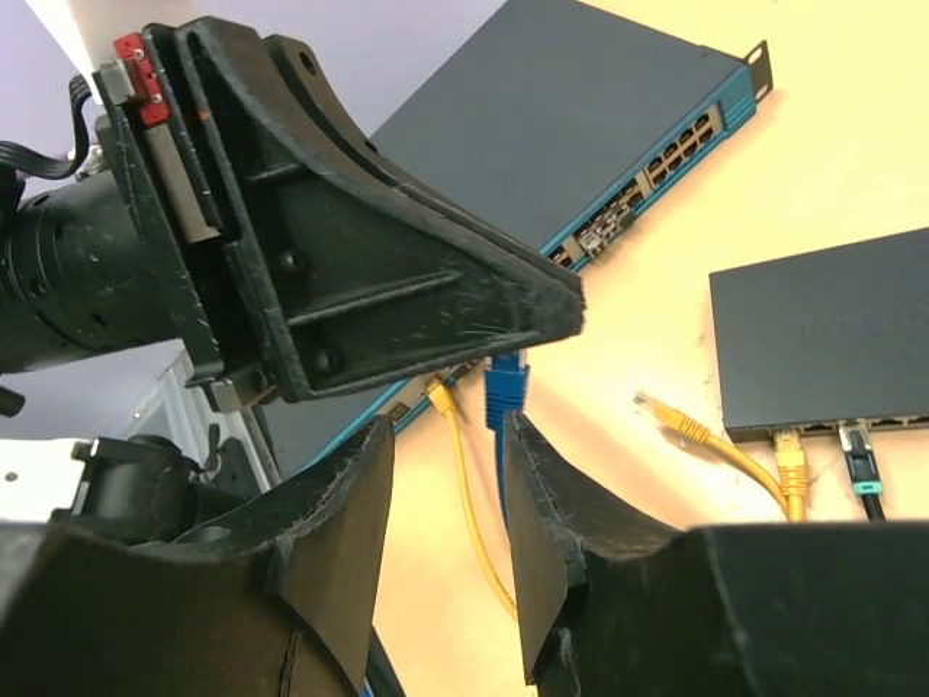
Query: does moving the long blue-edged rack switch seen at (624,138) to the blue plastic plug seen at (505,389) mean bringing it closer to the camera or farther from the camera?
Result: closer
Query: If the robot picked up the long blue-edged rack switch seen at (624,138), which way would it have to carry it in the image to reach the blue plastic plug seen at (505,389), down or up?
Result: down
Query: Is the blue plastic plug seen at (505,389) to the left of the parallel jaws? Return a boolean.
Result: false
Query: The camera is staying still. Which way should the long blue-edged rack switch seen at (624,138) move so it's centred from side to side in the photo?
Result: left
